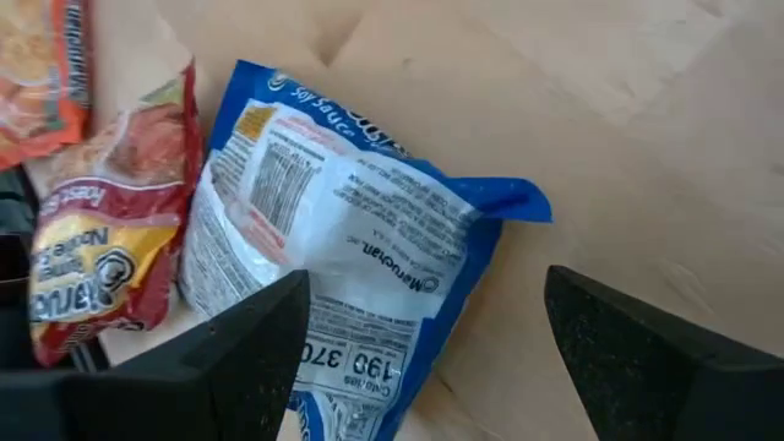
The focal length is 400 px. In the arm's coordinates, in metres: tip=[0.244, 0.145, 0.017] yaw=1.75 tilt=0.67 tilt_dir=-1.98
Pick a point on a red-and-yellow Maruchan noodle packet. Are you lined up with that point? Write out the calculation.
Red-and-yellow Maruchan noodle packet: pixel (113, 216)
Where the gripper would land if lowered straight down: (436, 284)
Offset right in the picture ≈ -0.144 m
Offset up in the picture ≈ 0.019 m
Picture right, in the arm's axes = (cos(yaw), sin(yaw)) = (cos(1.75), sin(1.75)) = (-0.178, 0.984)
Picture up, in the arm's axes = (-sin(yaw), cos(yaw)) = (-0.984, -0.178)
Move = offset right · picture right + offset up · picture up = -0.144 · (-0.178, 0.984) + 0.019 · (-0.984, -0.178) = (0.007, -0.145) m
Goal = tip + move = (0.244, 0.145) + (0.007, -0.145) = (0.251, 0.000) m
Length of the move = √(0.007² + (-0.145)²) = 0.145 m
Lined up (within 0.02 m)? 0.145 ≥ 0.02, so no
